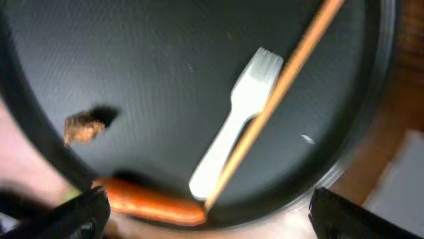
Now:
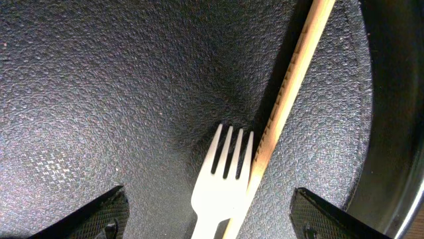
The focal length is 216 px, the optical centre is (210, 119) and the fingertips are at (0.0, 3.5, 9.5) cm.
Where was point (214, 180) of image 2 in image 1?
[253, 82]
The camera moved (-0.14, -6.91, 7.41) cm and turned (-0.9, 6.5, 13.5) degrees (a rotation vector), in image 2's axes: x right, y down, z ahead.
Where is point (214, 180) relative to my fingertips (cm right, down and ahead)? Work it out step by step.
Same point in image 1: (253, 82)
Lens distortion: small
Without the rotation = (253, 82) rotated by (0.9, -6.5, -13.5) degrees = (218, 73)
Shift in y = 73 − 180 = -107 px
Pixels from centre = 73 − 119 = -46 px
Depth = (focal length × move down − pixels from centre × move ahead) / shift = (216 × (-6.91) − (-46) × 7.41) / (-107) = (-1492.56 − (-340.86)) / (-107) = -1151.7 / (-107) = 10.8 cm
Right of the camera = (x − centre x) × depth / focal length = (214 − 210) × 10.8 / 216 = 0.2 cm
Down from the camera = (y − centre y) × depth / focal length = (180 − 119) × 10.8 / 216 = 3.1 cm
From the fingertips = (right, down, depth) − fingertips = (0.2, 3.1, 10.8) − (0.0, 3.5, 9.5) = (0.2, -0.4, 1.3) cm
Between the fingers? maybe
